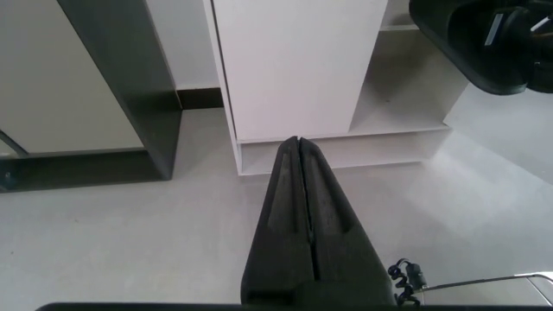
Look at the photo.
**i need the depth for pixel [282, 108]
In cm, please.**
Approx. 50.4 cm

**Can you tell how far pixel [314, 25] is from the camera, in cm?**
Approx. 39.3 cm

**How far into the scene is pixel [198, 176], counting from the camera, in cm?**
Approx. 66.9 cm

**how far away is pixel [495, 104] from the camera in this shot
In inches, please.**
Approx. 19.5 in

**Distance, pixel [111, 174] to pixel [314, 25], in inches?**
Approx. 21.2 in

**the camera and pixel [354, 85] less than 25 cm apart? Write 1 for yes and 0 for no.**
0

